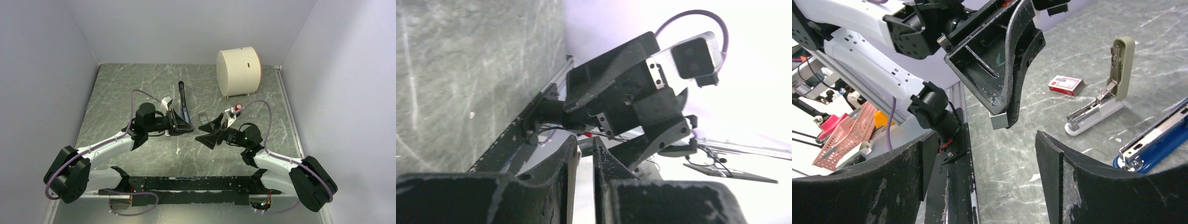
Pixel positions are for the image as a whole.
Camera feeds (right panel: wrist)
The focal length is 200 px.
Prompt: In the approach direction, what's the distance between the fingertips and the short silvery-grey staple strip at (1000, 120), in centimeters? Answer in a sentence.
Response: The forward distance from the fingertips along the gripper's axis to the short silvery-grey staple strip at (1000, 120) is 1.3cm.

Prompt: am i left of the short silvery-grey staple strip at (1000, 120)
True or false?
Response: true

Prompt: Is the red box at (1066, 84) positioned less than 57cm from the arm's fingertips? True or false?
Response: true

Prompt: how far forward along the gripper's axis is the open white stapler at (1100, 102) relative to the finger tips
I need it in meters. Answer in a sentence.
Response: Depth-wise, along the approach, the open white stapler at (1100, 102) lies in front of the fingers by 0.147m.

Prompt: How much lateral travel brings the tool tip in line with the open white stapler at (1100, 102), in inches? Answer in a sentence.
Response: The arm's lateral step to align the jaws with the open white stapler at (1100, 102) is 7.2in right.

